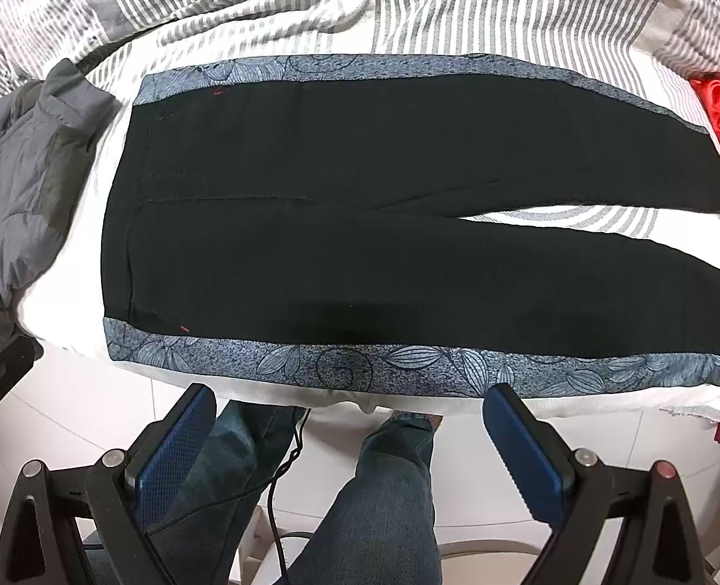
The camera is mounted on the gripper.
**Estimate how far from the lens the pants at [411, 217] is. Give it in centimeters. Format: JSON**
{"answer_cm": 26.7}

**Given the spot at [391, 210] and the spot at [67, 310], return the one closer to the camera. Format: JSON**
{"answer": "spot at [391, 210]"}

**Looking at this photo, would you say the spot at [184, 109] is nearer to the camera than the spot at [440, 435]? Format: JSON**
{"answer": true}

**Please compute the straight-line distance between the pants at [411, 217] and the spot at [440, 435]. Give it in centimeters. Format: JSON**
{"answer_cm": 65.4}

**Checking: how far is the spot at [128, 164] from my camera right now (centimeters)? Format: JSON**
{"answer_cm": 29.2}

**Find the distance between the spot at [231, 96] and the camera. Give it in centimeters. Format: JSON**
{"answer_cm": 28.8}

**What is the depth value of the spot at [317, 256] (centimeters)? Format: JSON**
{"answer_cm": 27.1}

